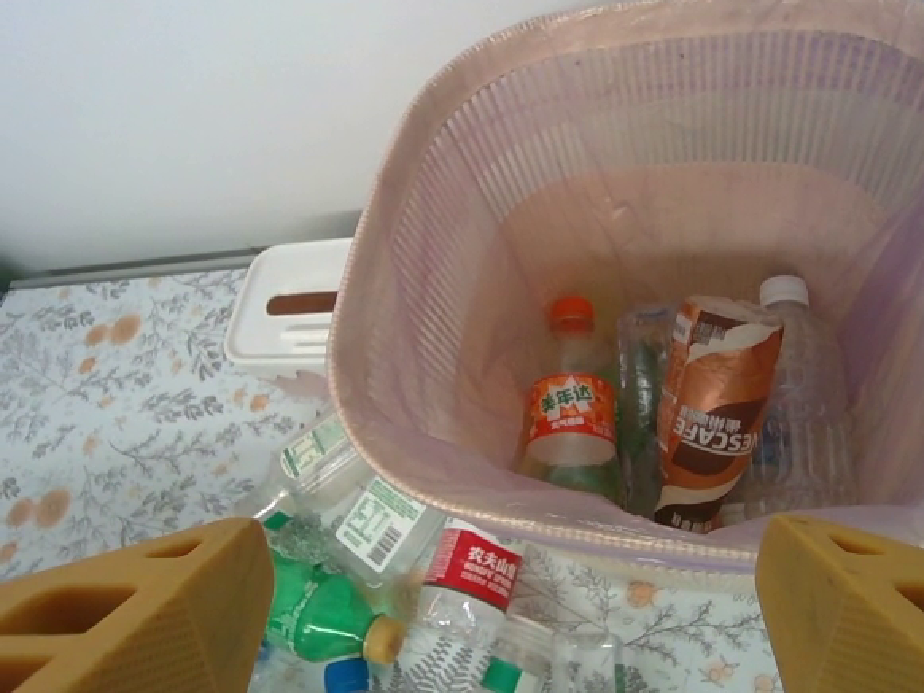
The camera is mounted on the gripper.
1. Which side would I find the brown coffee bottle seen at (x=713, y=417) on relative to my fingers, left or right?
Right.
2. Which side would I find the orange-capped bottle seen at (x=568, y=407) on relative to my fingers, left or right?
Right.
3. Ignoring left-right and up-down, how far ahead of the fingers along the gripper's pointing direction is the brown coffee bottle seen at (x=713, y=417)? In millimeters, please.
206 millimeters.
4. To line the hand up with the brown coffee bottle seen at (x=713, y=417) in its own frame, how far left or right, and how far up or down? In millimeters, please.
107 millimeters to the right, 121 millimeters down.
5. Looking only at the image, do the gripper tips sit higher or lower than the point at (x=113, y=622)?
Higher.
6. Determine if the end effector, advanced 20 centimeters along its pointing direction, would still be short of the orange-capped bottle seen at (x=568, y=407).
Yes.
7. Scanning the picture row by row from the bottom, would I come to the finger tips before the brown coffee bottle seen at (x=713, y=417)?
Yes.
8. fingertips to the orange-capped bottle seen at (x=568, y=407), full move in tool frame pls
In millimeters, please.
36 millimeters to the right, 151 millimeters down, 260 millimeters forward.
